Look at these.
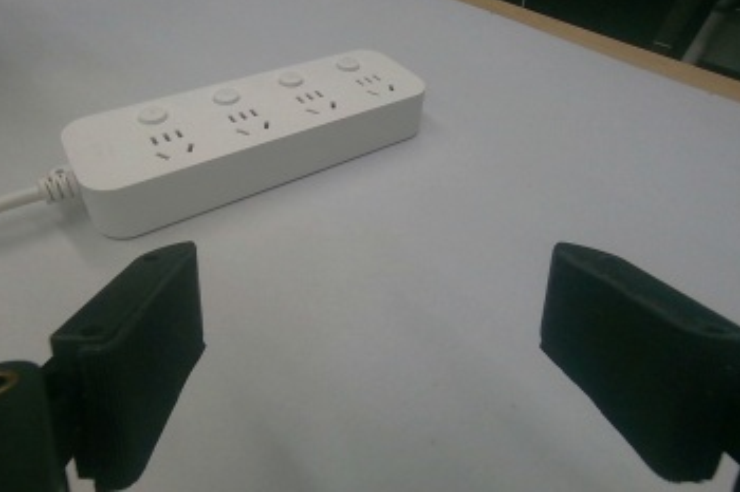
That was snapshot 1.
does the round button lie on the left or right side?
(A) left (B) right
A
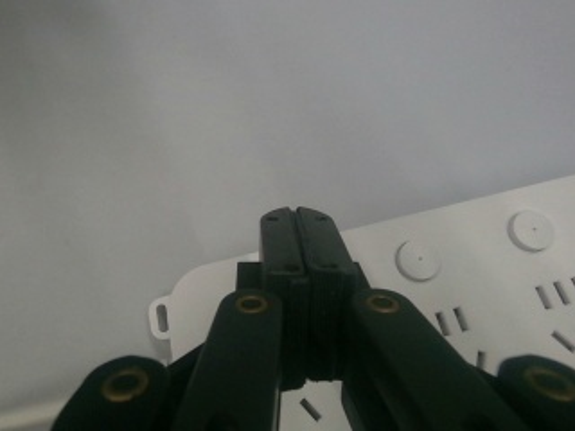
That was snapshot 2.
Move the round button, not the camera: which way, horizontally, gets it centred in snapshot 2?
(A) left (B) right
A
